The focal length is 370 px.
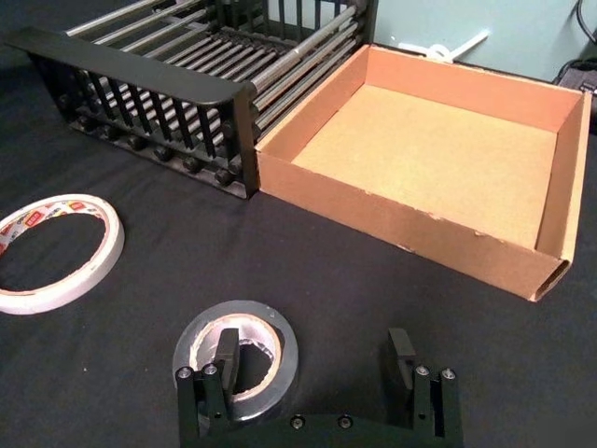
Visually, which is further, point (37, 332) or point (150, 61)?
point (150, 61)

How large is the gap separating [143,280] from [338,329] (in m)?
0.13

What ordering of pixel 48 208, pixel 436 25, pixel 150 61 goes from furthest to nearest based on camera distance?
pixel 436 25
pixel 48 208
pixel 150 61

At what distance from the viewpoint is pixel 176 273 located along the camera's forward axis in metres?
0.24

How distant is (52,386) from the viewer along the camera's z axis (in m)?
0.19

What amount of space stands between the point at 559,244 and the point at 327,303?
13.4 centimetres

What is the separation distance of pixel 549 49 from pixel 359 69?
20.0cm

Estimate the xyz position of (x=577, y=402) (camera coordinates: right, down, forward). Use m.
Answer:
(0.136, 0.085, 0.179)

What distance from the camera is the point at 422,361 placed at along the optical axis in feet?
0.64

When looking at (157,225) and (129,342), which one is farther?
(157,225)

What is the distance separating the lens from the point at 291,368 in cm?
17.8

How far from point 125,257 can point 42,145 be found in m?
0.18

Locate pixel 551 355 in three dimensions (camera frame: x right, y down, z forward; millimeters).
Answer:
(134, 67, 194)

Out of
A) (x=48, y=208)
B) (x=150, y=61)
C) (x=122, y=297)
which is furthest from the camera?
(x=48, y=208)

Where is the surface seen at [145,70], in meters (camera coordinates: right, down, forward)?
(-0.100, -0.103, 0.236)

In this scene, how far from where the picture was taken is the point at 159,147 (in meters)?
0.30

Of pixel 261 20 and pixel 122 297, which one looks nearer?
pixel 122 297

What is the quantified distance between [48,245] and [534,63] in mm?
488

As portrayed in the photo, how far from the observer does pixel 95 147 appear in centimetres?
33.0

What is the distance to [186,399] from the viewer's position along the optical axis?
0.477 feet

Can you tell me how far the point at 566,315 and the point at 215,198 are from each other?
0.24m

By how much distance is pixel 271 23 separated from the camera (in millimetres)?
447

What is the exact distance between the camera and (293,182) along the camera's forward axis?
25.8 centimetres
